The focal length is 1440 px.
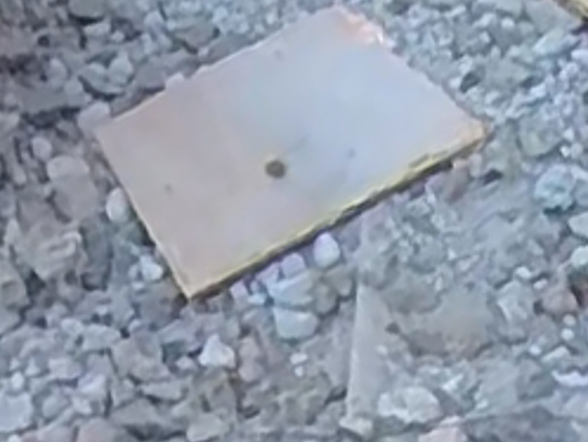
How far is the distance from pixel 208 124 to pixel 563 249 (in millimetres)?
177

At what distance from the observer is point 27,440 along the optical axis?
0.610m

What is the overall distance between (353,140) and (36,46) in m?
0.178

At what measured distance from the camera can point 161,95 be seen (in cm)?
70.5

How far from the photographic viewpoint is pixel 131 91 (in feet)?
2.333

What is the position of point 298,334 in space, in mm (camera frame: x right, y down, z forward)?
(2, 50, 641)

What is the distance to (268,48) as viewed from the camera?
2.310 ft

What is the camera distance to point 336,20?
708 mm

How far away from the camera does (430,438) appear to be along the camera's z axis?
0.599m

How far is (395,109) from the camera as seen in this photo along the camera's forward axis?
67.2 cm

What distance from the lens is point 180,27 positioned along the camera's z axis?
28.91 inches

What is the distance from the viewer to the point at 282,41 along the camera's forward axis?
0.705m

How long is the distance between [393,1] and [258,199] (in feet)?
0.447

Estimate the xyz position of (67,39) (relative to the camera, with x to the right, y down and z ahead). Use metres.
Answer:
(-0.116, -0.093, 0.729)

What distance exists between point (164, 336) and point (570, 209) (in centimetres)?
19.0

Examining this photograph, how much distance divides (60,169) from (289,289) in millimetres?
131

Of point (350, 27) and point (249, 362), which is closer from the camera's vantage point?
point (249, 362)

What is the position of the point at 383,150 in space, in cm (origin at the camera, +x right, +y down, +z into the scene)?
(4.1, -3.3, 66.1)

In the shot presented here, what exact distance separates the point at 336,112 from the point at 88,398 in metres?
0.174
